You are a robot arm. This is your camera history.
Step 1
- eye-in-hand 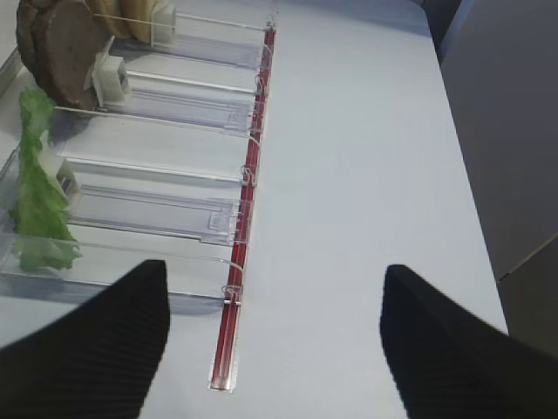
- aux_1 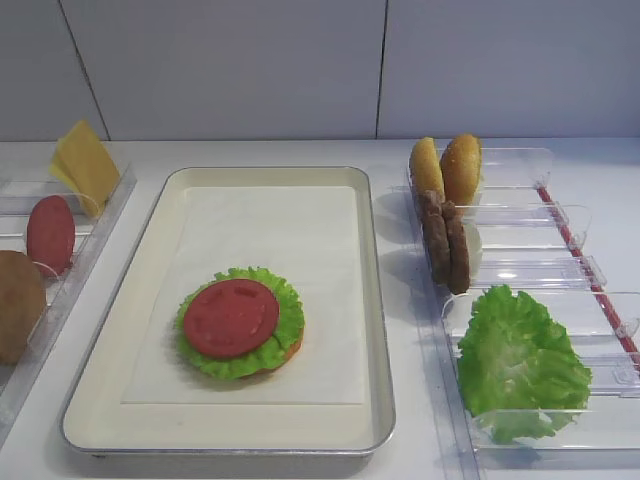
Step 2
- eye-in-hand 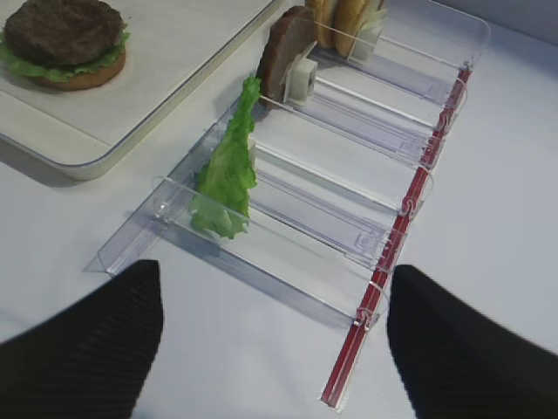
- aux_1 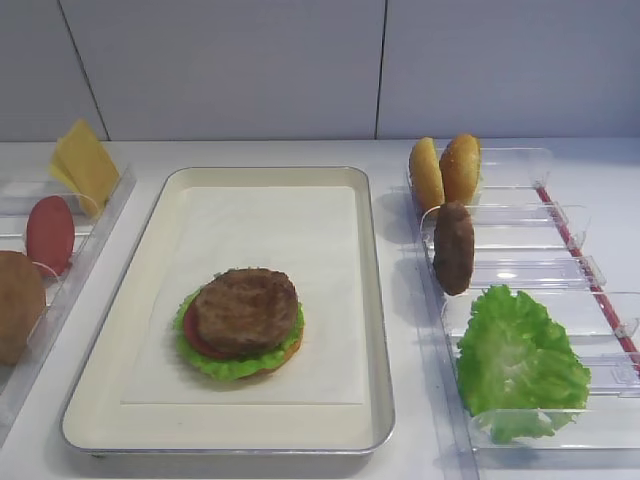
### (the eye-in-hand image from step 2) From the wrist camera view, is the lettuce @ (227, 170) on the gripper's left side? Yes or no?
Yes.

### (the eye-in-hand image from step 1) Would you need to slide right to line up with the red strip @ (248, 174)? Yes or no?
No.

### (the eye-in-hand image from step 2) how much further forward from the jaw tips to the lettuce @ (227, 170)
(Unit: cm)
Something like 15.8 cm.

